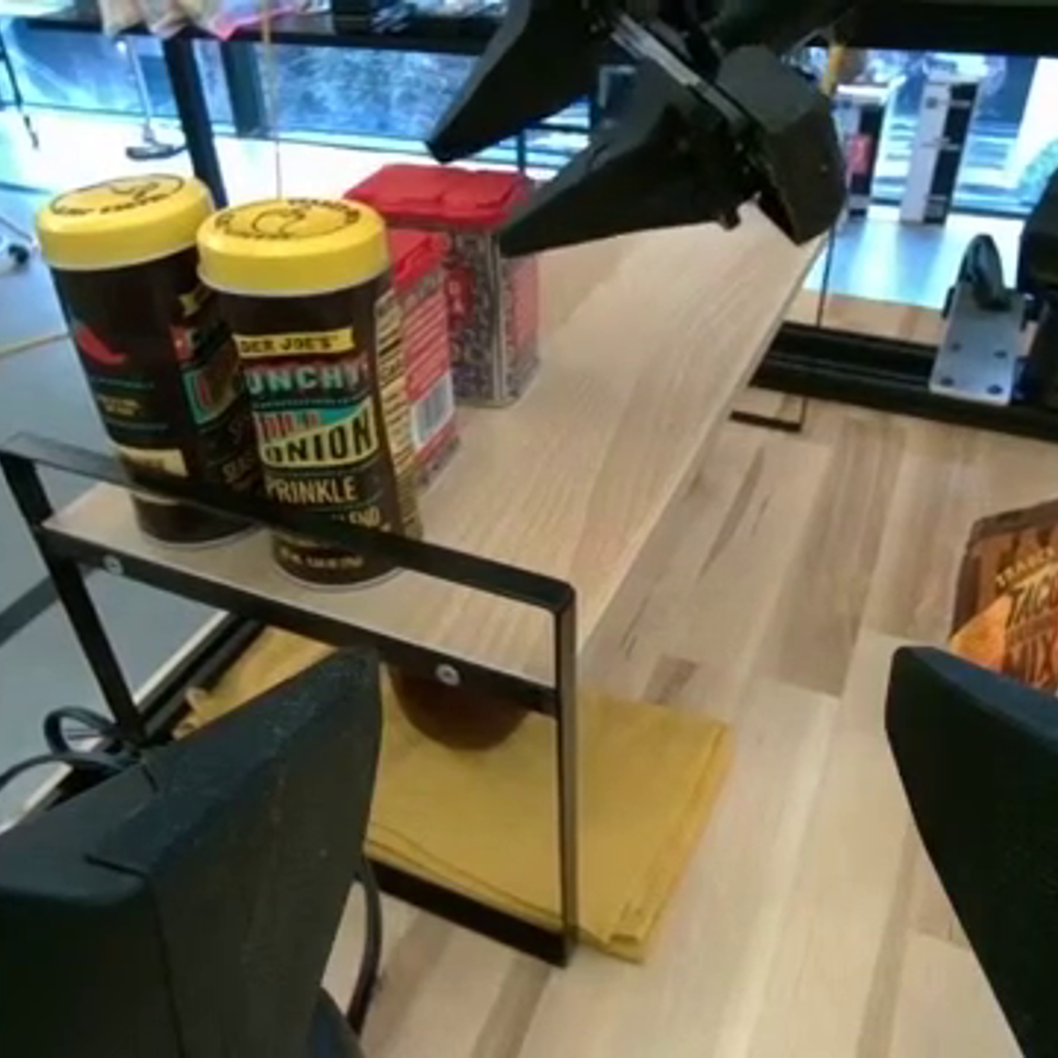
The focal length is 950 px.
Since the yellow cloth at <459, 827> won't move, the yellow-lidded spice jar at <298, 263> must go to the right in the image to meet it.
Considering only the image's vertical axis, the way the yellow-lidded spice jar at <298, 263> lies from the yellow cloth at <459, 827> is up.
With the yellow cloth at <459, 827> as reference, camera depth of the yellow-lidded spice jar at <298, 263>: closer.
